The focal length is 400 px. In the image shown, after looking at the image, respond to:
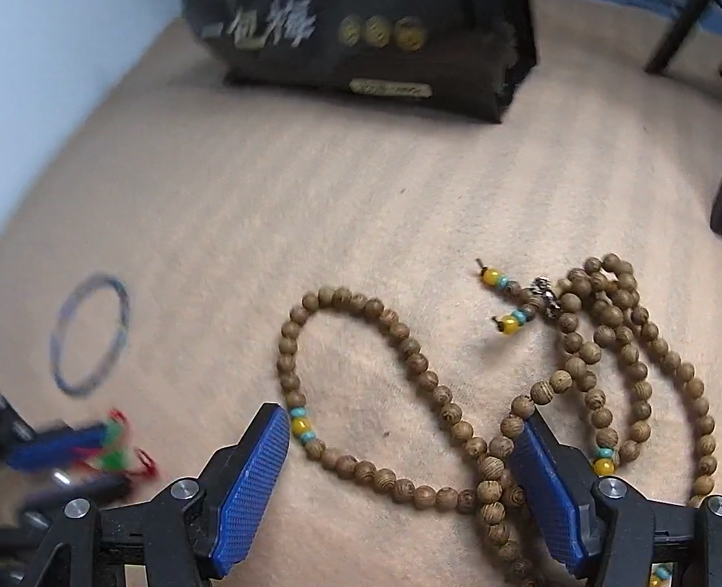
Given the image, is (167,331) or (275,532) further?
(167,331)

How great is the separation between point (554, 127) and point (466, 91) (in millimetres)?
45

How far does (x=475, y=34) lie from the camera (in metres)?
0.135

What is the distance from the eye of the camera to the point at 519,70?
177 mm

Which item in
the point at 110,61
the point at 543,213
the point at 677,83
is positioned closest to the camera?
the point at 543,213

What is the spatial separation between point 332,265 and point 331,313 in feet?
0.069

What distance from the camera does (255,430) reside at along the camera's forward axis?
0.101 metres

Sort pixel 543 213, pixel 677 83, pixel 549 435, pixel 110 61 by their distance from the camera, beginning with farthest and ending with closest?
1. pixel 110 61
2. pixel 677 83
3. pixel 543 213
4. pixel 549 435

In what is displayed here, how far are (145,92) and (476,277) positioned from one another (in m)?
0.390

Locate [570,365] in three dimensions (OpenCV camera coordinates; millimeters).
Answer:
(63, 22, 107)

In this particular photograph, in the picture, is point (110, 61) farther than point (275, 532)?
Yes

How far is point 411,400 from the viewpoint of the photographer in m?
0.120

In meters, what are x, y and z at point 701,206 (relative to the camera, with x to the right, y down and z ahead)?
(0.145, -0.040, 0.122)

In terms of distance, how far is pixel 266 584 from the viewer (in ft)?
0.333

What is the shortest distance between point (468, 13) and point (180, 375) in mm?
189

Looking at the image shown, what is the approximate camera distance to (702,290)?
4.20 inches

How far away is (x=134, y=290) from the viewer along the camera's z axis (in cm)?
18.4

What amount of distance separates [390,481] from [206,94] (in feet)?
1.000

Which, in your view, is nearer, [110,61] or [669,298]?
[669,298]

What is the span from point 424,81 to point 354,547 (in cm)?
19.3

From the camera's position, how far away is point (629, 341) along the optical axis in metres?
0.104

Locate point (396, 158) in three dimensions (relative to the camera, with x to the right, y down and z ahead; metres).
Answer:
(0.016, -0.062, 0.176)

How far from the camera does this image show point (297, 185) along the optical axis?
18.4 centimetres
